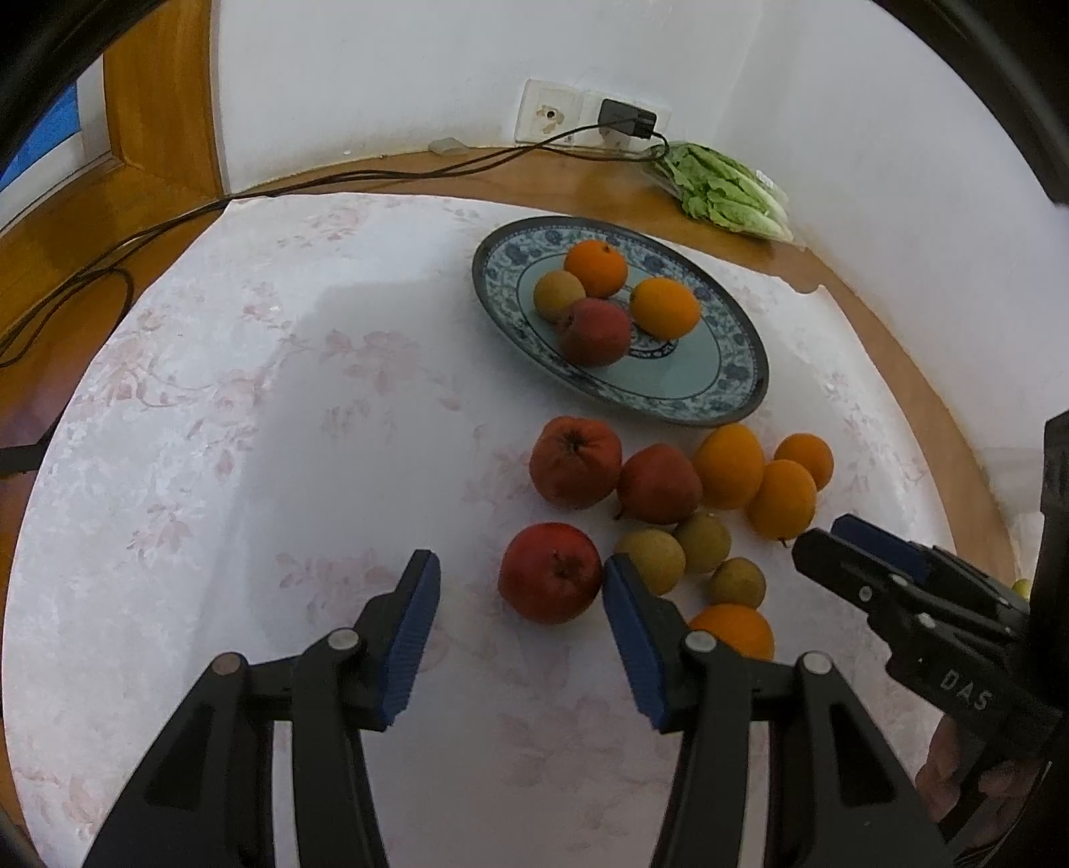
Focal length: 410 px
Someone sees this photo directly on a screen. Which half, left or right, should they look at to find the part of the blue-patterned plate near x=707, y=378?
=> Right.
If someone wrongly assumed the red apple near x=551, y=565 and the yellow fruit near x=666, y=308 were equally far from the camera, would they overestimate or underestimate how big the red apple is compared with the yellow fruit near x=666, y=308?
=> Overestimate.
